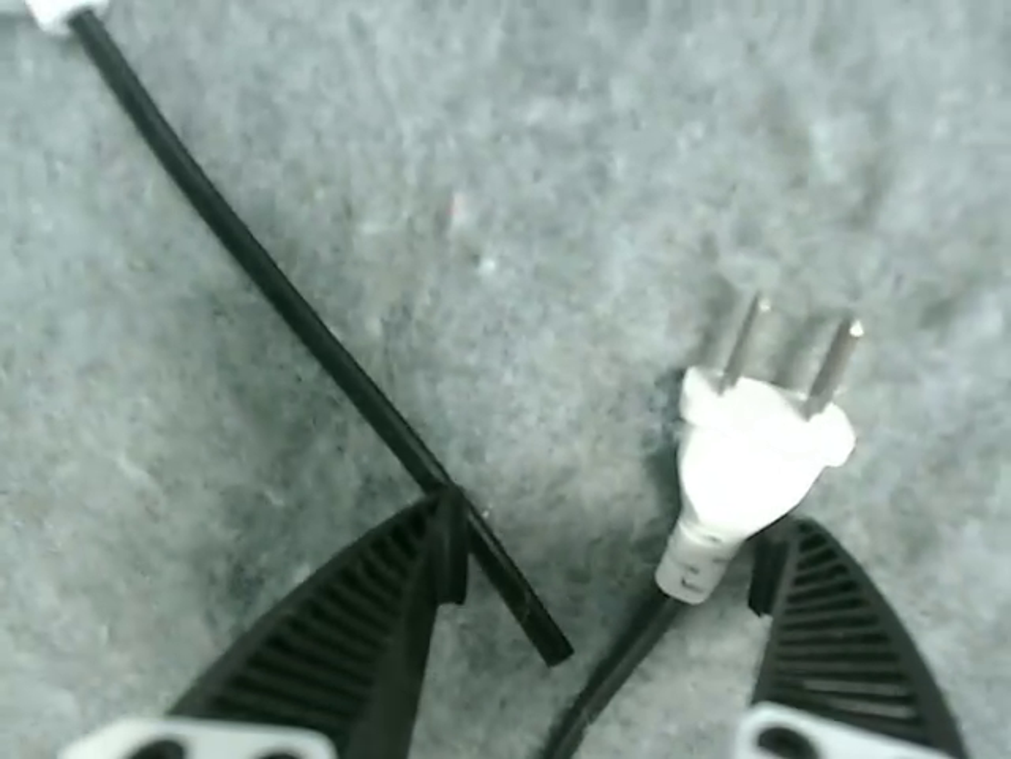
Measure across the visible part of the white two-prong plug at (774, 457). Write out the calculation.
True span ≈ 2.3 cm
Endpoints: (680, 444), (840, 466)
Span in pixels = √((840 − 680)² + (466 − 444)²) = 162 px
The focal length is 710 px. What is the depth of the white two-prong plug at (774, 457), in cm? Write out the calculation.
Distance from the camera = focal length × true span ÷ span in pixels = 710 × 2.3 ÷ 162 = 10.1 cm
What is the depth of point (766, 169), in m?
0.095
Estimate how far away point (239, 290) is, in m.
0.127
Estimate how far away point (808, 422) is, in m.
0.102
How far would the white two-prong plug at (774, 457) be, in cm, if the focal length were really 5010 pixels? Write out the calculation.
Distance from the camera = focal length × true span ÷ span in pixels = 5010 × 2.3 ÷ 162 = 71.1 cm
